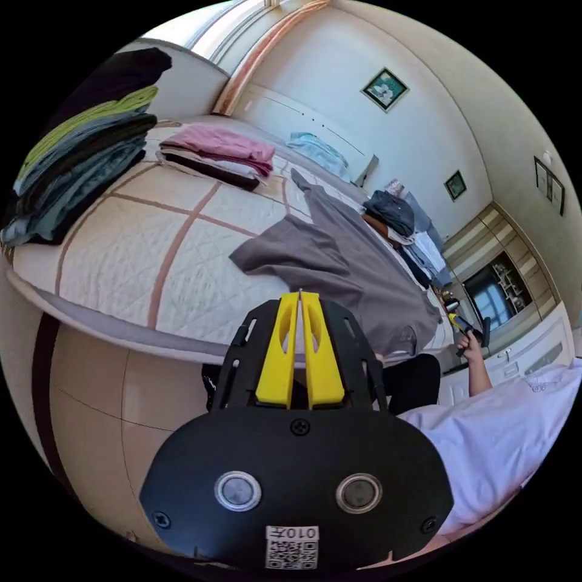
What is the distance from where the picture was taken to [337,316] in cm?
10.0

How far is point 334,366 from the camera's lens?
73mm

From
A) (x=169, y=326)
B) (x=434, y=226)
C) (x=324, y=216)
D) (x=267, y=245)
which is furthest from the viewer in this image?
(x=434, y=226)

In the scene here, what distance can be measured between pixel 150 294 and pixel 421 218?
3.473 metres

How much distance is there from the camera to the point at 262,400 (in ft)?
0.199

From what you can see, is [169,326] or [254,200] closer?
[169,326]

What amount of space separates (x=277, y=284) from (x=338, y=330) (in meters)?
0.189

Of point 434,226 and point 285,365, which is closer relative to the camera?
point 285,365

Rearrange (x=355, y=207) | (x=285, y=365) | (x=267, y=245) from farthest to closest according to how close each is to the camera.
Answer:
(x=355, y=207) > (x=267, y=245) > (x=285, y=365)

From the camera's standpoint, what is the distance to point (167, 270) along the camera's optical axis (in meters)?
0.187

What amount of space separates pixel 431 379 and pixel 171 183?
0.981m

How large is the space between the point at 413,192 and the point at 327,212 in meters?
2.901

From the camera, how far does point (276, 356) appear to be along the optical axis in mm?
78

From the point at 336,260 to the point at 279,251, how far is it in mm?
152

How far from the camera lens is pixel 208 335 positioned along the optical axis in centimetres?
21.7

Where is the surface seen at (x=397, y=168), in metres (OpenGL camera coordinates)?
(1.581, 1.943, -1.836)

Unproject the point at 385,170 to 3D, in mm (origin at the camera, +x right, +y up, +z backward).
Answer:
(1386, 1886, -1887)

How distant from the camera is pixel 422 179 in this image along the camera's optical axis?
6.237ft

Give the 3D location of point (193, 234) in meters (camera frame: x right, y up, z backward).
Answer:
(-0.150, 0.094, -0.223)

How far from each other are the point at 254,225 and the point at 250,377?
294 millimetres

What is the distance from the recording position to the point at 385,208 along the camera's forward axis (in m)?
0.802

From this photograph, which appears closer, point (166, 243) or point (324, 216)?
point (166, 243)

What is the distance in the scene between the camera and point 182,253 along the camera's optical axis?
0.204 metres
